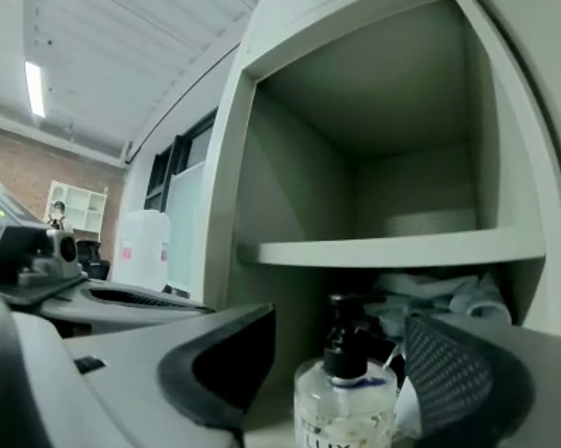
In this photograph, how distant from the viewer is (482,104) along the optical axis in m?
0.148

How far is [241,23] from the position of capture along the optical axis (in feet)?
4.284

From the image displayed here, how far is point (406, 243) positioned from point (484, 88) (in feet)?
0.632

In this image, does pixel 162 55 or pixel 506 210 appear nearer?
pixel 506 210

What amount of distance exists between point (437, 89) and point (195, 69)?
2.251 metres

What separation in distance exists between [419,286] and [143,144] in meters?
3.768

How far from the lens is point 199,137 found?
2411 mm

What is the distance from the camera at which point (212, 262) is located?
20.6 cm

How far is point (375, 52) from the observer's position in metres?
0.186

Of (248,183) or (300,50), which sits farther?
(248,183)

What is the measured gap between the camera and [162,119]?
2.305 m

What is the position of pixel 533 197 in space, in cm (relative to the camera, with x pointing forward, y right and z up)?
(7.5, 15.9, 1.4)

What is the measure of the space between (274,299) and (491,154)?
1.080 feet

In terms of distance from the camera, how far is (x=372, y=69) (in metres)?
0.214

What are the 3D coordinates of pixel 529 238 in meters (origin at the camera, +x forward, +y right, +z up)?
(0.072, 0.144, -0.013)

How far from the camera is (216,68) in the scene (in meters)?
1.533

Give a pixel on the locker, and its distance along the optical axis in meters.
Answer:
[416,178], 0.418 meters

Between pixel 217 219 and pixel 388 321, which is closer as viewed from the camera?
pixel 217 219
